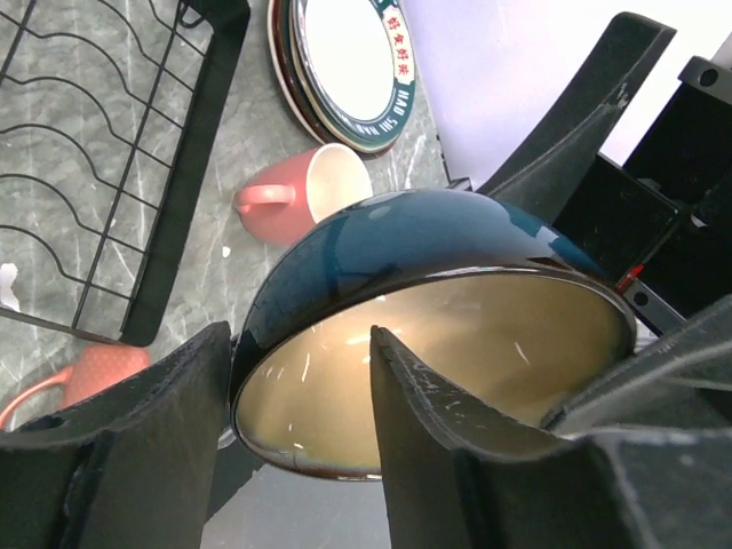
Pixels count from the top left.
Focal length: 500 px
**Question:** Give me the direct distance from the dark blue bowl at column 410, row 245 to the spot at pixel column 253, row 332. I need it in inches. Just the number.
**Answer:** 1.9

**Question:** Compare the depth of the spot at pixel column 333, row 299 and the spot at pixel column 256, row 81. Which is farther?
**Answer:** spot at pixel column 256, row 81

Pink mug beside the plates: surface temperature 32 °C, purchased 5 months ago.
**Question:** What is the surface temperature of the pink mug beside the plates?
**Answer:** The pink mug's surface temperature is 32 °C.

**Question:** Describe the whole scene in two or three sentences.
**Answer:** A black gripper is holding a glossy bowl that is dark blue outside and tan inside. Behind it, a pink mug and a stack of plates sit on a grey marbled surface. A black wire rack is on the left, with another pinkish-red handled item partly in view below it.

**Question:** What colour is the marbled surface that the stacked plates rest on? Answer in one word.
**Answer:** Grey

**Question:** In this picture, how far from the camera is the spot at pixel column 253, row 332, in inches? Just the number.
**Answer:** 5.1

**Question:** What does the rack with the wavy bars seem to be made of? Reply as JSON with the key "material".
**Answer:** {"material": "metal"}

